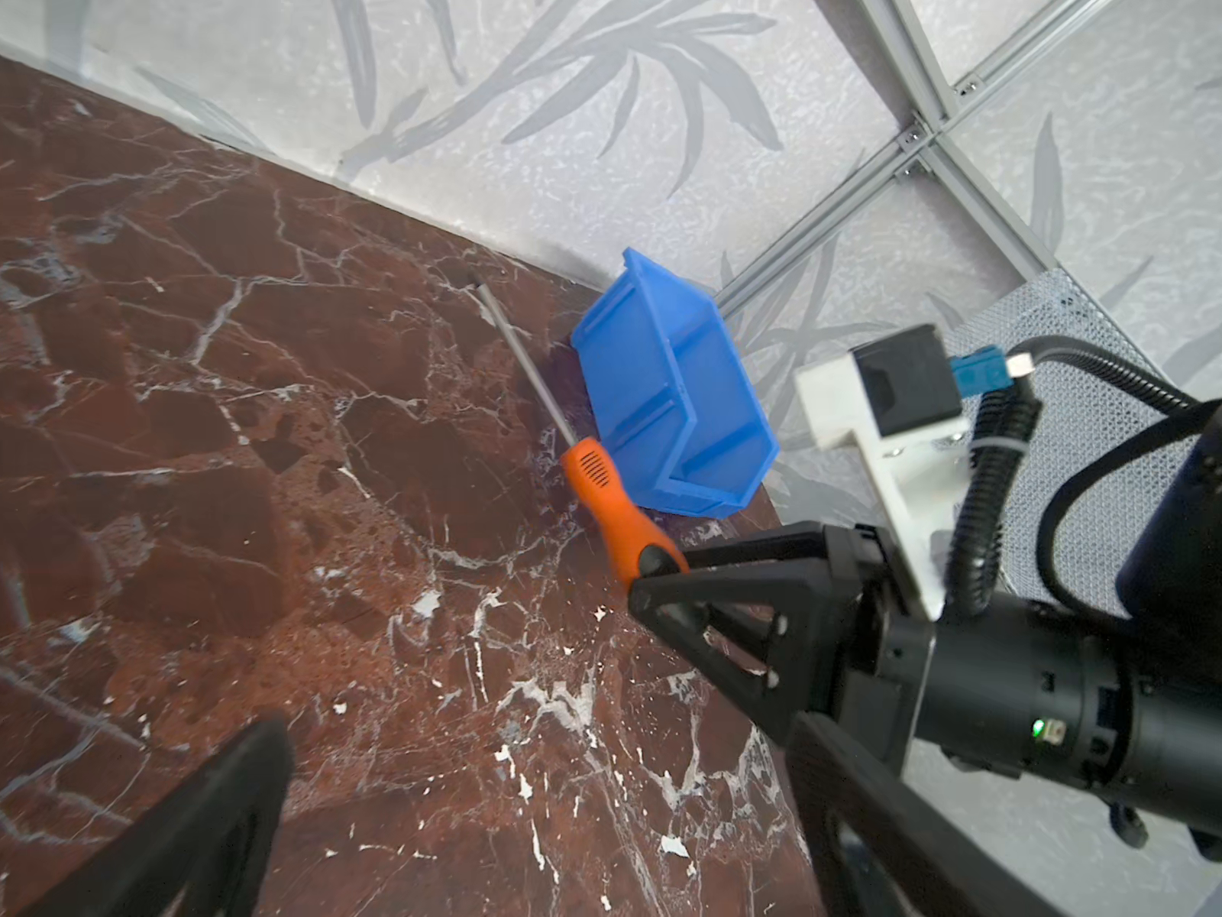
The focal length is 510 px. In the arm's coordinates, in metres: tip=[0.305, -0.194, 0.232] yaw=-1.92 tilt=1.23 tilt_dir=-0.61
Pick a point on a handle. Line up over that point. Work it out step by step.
Handle: at (608, 501)
Where the gripper would land: (245, 843)
Error right in the image ≈ 0.085 m
Error up in the image ≈ 0.116 m
Image right, in the arm's axes = (cos(yaw), sin(yaw)) = (cos(-1.92), sin(-1.92)) = (-0.342, -0.940)
Image up, in the arm's axes = (-sin(yaw), cos(yaw)) = (0.940, -0.342)
Move = error right × image right + error up × image up = 0.085 × (-0.342, -0.940) + 0.116 × (0.940, -0.342) = (0.080, -0.120) m
Goal = tip + move = (0.305, -0.194) + (0.080, -0.120) = (0.385, -0.314) m
Distance to move = √(0.080² + (-0.120)²) = 0.144 m
Lined up to begin with (within 0.02 m)? 0.144 ≥ 0.02, so no
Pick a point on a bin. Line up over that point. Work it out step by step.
Bin: at (665, 373)
Where the gripper would land: (245, 843)
Error right in the image ≈ 0.226 m
Error up in the image ≈ 0.329 m
Image right, in the arm's axes = (cos(yaw), sin(yaw)) = (cos(-1.92), sin(-1.92)) = (-0.342, -0.940)
Image up, in the arm's axes = (-sin(yaw), cos(yaw)) = (0.940, -0.342)
Move = error right × image right + error up × image up = 0.226 × (-0.342, -0.940) + 0.329 × (0.940, -0.342) = (0.232, -0.325) m
Goal = tip + move = (0.305, -0.194) + (0.232, -0.325) = (0.537, -0.519) m
Distance to move = √(0.232² + (-0.325)²) = 0.399 m
Lined up to begin with (within 0.02 m)? 0.399 ≥ 0.02, so no
